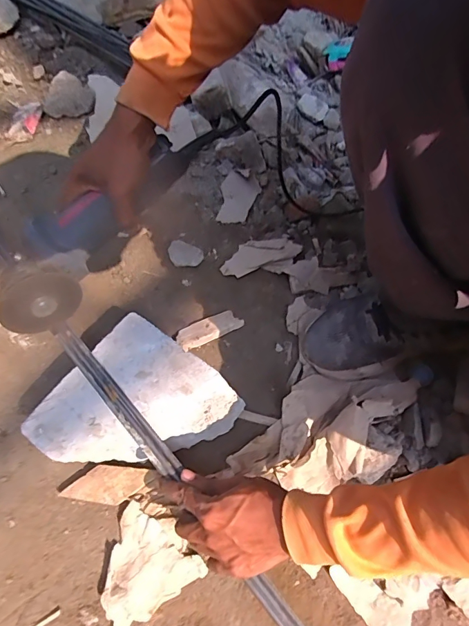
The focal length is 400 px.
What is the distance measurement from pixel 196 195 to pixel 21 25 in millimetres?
681

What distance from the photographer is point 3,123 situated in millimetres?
871

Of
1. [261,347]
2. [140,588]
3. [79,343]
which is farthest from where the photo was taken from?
[261,347]

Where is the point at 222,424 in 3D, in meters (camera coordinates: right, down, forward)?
(-0.015, 0.144, 0.512)

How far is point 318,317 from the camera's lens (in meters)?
0.604

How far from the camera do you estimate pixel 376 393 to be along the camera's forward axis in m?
0.509

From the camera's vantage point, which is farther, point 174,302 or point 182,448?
point 174,302

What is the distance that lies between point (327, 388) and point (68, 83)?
30.55 inches

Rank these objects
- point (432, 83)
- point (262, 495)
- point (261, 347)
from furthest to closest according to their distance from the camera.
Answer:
point (261, 347) → point (262, 495) → point (432, 83)

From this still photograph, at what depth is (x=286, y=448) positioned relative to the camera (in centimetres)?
49.4

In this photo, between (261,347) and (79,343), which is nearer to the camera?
(79,343)

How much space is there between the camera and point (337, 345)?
0.539 metres

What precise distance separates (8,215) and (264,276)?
18.52 inches

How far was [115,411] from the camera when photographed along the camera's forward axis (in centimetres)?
47.0

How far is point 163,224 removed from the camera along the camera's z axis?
0.716 meters

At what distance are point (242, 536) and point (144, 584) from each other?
0.174m

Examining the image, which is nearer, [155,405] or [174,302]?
[155,405]

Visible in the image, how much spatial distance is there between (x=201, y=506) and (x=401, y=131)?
348mm

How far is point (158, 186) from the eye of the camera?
503 millimetres

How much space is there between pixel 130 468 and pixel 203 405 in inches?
4.87

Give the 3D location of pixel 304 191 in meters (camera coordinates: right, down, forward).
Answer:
(0.128, -0.220, 0.733)

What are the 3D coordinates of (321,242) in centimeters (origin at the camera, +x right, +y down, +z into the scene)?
(14.7, -11.7, 67.7)

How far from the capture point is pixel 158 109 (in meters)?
0.446
